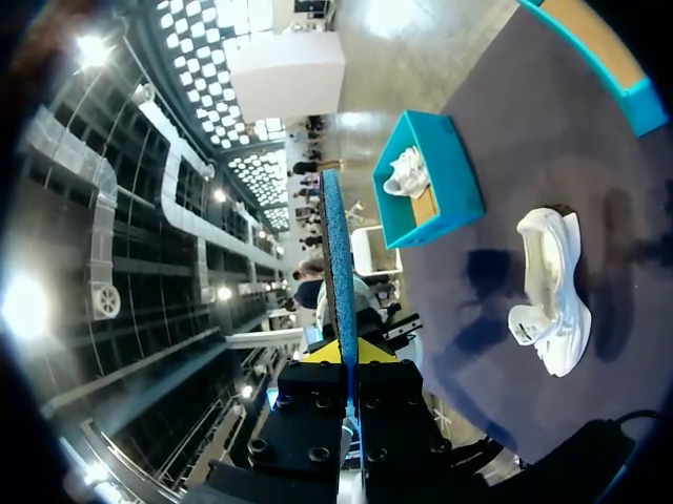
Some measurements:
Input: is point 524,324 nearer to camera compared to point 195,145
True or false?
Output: True.
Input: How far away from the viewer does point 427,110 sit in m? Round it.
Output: 1.7 m.
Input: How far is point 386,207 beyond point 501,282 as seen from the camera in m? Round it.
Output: 0.4 m.
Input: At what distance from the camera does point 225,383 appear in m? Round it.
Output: 5.2 m.
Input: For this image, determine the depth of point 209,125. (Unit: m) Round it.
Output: 4.9 m.
